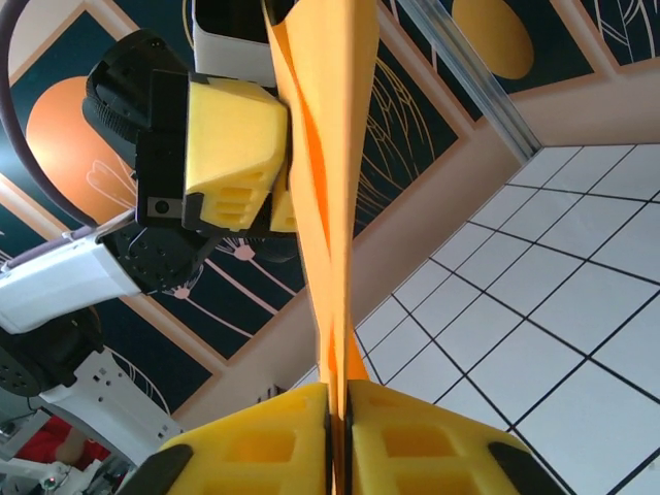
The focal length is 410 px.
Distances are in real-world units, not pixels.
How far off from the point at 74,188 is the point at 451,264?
677mm

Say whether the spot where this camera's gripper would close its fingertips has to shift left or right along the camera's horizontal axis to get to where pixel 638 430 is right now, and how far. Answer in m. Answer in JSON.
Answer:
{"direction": "right", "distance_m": 0.241}

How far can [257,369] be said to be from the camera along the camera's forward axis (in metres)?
0.854

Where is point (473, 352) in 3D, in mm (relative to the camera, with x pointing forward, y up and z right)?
(512, -126, 182)

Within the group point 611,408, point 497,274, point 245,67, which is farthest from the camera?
point 497,274

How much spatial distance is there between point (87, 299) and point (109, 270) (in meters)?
0.056

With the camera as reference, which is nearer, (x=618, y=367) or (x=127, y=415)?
(x=618, y=367)

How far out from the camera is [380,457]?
6.0cm

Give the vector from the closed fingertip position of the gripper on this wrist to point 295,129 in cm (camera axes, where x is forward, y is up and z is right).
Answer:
(1.9, 6.8, -1.1)

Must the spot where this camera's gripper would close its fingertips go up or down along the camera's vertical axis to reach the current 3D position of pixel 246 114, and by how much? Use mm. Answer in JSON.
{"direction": "up", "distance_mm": 73}

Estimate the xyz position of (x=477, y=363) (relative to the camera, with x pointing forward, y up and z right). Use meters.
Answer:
(0.491, -0.135, 0.180)

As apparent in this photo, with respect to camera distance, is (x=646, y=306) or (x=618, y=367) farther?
(x=646, y=306)

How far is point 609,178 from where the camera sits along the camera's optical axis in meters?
0.560

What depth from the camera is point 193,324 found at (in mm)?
819

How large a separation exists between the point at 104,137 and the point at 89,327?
27.3 centimetres

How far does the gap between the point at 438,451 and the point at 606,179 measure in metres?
0.629

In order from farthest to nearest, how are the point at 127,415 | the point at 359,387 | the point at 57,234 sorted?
the point at 57,234 > the point at 127,415 > the point at 359,387

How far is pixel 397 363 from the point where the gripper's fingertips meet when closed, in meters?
0.543

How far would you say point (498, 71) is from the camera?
73.6cm

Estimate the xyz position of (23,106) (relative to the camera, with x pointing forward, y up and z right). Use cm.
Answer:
(68.6, 24.7, -52.1)

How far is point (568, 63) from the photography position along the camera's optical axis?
1.937ft

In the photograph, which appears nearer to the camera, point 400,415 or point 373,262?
point 400,415

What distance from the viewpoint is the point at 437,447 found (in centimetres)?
6.9

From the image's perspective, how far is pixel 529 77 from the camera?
68.0cm

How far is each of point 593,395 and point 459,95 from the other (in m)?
0.613

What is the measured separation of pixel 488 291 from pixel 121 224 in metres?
0.478

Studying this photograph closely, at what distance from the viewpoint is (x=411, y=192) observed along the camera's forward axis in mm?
819
